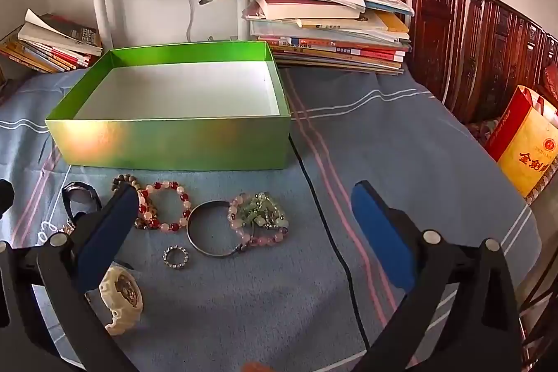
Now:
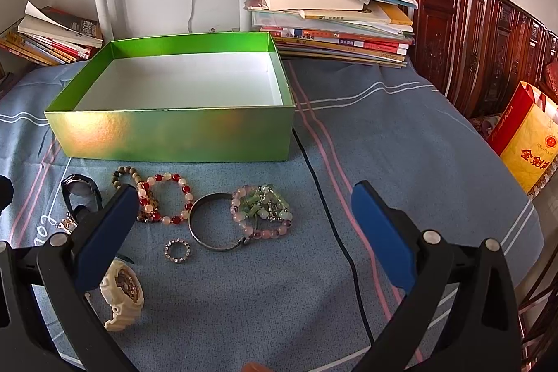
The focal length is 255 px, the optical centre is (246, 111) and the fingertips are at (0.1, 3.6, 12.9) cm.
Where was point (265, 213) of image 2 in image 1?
[262, 220]
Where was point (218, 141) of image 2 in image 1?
[216, 150]
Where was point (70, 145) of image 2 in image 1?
[70, 152]
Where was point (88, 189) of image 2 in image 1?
[88, 196]
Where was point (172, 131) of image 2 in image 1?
[171, 140]
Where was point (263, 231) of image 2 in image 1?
[259, 238]
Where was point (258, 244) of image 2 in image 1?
[255, 251]
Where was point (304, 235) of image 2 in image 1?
[300, 242]
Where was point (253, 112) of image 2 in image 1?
[250, 121]
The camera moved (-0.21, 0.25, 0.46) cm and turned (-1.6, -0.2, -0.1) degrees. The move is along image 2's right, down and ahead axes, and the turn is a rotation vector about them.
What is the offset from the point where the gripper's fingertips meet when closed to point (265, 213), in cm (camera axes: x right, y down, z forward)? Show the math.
Same point in image 1: (262, 220)
Lens distortion: small
With the camera's turn undone = (262, 220) rotated by (1.6, 0.2, 0.1) degrees = (263, 212)
Disparity in x = 263 - 265 = -2 px, too small to triangulate
Depth by eye ≈ 21.4 cm
Right of the camera ≈ 1.7 cm
Down from the camera ≈ 9.0 cm
From the fingertips = (right, down, depth) - fingertips = (1.7, 9.0, 21.4) - (0.1, 3.6, 12.9) = (1.6, 5.4, 8.5) cm
Between the fingers? no
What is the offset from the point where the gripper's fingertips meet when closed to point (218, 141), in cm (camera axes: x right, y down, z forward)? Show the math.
Same point in image 1: (216, 150)
Lens distortion: small
With the camera's turn undone = (216, 150) rotated by (1.6, 0.2, 0.1) degrees = (217, 143)
Disparity in y = 143 - 141 = 2 px, too small to triangulate
Depth by eye ≈ 24.9 cm
Right of the camera = (x - centre x) · depth / focal length = (218 - 246) · 24.9 / 255 = -2.7 cm
Down from the camera = (y - centre y) · depth / focal length = (141 - 111) · 24.9 / 255 = 2.9 cm
From the fingertips = (right, down, depth) - fingertips = (-2.7, 2.9, 24.9) - (0.1, 3.6, 12.9) = (-2.8, -0.7, 12.0) cm
Between the fingers? no
